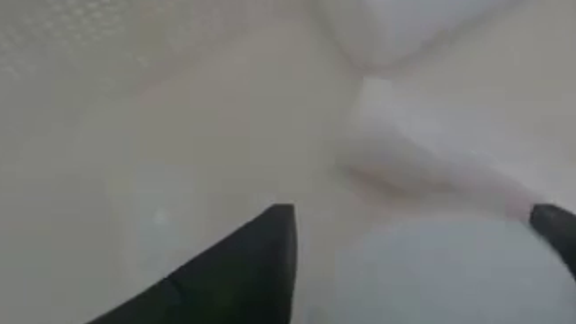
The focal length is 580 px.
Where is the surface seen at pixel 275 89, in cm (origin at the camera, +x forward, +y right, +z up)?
(17.8, -0.3, 2.2)

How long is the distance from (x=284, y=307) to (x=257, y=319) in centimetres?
1.5

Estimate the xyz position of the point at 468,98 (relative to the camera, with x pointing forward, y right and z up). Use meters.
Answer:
(0.168, 0.054, 0.019)

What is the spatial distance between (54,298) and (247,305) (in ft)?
0.29

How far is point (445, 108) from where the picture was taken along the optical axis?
16.3 centimetres

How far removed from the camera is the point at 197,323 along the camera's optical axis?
0.07 metres

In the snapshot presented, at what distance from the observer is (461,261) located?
0.08m

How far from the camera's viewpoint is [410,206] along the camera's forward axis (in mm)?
160

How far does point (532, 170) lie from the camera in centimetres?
15.1

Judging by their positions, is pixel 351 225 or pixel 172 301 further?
pixel 351 225

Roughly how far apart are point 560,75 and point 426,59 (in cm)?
4.1

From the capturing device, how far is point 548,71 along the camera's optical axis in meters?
0.17

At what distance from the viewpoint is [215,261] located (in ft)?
0.27

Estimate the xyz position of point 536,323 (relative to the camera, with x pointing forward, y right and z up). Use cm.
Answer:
(7.5, 3.3, -2.1)

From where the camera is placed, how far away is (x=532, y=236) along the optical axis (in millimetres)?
86

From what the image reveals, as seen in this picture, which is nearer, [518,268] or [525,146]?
[518,268]

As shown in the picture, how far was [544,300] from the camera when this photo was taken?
7.7cm

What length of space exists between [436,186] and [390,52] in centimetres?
4.2

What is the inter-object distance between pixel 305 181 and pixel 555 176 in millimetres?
68

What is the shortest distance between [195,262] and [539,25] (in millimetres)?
142

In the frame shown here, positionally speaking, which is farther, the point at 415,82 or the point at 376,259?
the point at 415,82
